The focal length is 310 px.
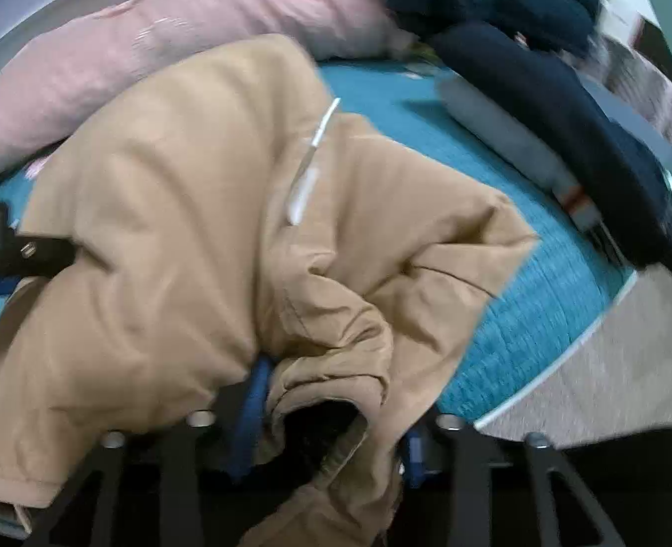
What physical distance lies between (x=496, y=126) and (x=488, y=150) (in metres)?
0.040

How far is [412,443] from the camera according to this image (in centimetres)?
7.0

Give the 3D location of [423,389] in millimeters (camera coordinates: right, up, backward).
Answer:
(26, -34, -83)

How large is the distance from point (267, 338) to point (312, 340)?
20 millimetres

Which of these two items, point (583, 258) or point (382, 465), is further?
point (583, 258)

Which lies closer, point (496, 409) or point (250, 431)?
point (250, 431)

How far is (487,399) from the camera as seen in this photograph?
6.11 inches

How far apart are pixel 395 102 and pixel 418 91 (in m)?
0.080

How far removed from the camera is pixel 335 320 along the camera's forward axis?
0.089 metres

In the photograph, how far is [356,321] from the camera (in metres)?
0.090

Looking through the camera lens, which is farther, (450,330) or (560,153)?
(560,153)

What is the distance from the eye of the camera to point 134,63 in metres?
0.308

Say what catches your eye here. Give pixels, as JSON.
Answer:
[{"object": "white strip", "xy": [303, 193]}]

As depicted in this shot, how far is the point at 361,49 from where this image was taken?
1.424 ft

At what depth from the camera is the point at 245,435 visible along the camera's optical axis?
0.071m

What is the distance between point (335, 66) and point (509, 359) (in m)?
0.560

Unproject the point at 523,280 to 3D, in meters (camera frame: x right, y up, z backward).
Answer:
(0.145, -0.003, -0.206)

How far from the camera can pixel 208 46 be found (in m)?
0.341
